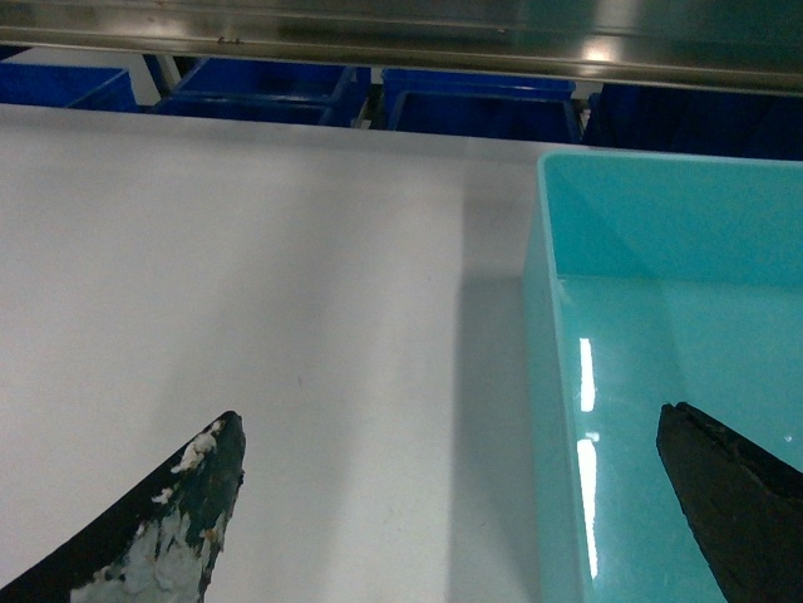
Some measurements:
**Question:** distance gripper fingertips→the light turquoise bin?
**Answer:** Measured from the fingertips, the light turquoise bin is 11.7 in away.

